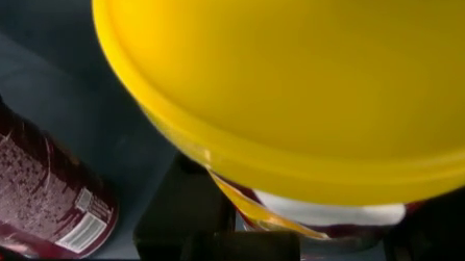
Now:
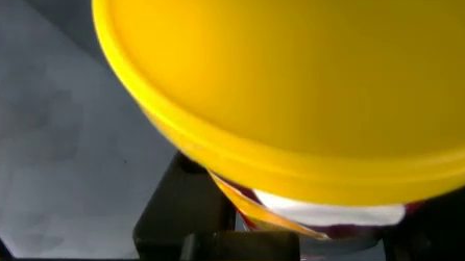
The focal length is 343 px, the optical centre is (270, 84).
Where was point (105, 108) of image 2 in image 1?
[48, 89]
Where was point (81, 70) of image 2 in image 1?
[25, 62]
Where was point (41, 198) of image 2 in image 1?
out of view
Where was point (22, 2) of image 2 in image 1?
out of view
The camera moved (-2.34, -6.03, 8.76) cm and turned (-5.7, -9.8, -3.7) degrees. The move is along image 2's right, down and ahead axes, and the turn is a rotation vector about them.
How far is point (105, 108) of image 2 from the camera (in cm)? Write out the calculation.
Match in image 1: (48, 89)
Lens distortion: small
Without the rotation = (48, 89) rotated by (5.7, 9.8, 3.7) degrees = (124, 44)
Disparity in y = 44 - 108 = -64 px
Pixels from centre = 44 - 84 = -40 px
Depth = (focal length * move down - pixels from centre * move ahead) / disparity = (343 * (-6.03) - (-40) * 8.76) / (-64) = (-2068.29 - (-350.4)) / (-64) = -1717.89 / (-64) = 26.8 cm
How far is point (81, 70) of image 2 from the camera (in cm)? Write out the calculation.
Match in image 1: (25, 62)
Lens distortion: small
Without the rotation = (25, 62) rotated by (5.7, 9.8, 3.7) degrees = (105, 18)
Disparity in y = 18 - 70 = -52 px
Pixels from centre = 18 - 84 = -66 px
Depth = (focal length * move down - pixels from centre * move ahead) / disparity = (343 * (-6.03) - (-66) * 8.76) / (-52) = (-2068.29 - (-578.16)) / (-52) = -1490.13 / (-52) = 28.7 cm
